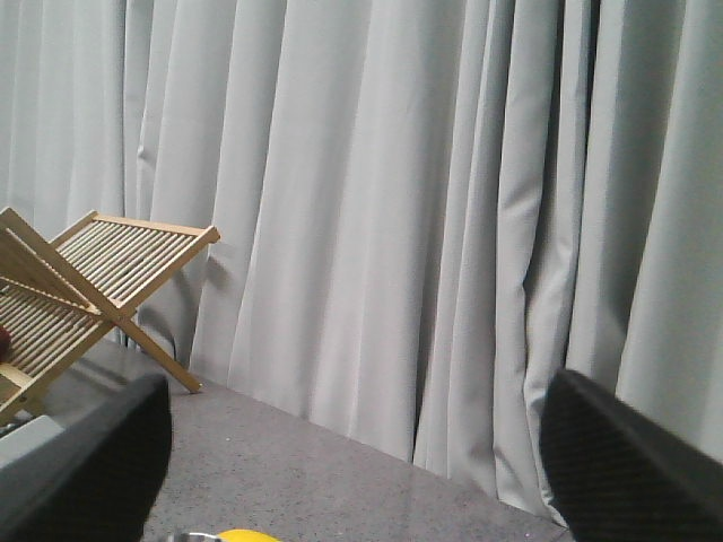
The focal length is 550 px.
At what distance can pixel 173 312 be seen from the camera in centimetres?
106.4

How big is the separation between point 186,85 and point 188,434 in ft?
2.033

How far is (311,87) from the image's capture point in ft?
2.744

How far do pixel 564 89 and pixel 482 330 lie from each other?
28.5 cm

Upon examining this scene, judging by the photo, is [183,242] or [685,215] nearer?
[685,215]

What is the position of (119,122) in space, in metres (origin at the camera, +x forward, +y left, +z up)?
(1.157, 0.511, 0.283)

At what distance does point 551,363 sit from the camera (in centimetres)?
59.2

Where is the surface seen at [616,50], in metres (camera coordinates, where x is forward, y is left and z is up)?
(0.561, -0.252, 0.210)

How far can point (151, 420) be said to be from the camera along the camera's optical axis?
0.102 meters

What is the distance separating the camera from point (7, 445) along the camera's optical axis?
0.217m

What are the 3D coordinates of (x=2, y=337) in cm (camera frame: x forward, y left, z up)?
(87.2, 56.7, -12.2)

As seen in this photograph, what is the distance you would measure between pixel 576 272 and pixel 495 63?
0.255 metres

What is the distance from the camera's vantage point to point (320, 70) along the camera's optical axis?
0.829 m

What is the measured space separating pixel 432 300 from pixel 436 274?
0.117ft

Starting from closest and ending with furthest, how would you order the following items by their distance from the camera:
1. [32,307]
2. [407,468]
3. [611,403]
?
[611,403], [407,468], [32,307]

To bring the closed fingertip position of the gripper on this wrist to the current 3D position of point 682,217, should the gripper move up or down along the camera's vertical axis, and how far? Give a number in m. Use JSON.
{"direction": "up", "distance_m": 0.072}

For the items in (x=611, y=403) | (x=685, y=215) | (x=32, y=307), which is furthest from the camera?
(x=32, y=307)

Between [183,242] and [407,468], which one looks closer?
[407,468]

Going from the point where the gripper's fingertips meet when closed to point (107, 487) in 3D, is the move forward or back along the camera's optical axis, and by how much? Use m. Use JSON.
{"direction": "back", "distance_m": 0.030}

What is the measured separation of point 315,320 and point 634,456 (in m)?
0.793

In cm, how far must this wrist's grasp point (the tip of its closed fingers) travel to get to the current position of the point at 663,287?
51.3

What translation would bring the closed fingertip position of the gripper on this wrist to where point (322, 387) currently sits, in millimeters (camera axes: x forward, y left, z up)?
(729, 66, -165)

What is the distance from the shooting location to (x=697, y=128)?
0.528m

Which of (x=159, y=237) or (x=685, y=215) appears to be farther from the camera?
(x=159, y=237)

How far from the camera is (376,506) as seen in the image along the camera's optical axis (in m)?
0.599

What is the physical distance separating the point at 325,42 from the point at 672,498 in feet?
2.742

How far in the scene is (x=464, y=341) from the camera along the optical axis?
0.661 meters
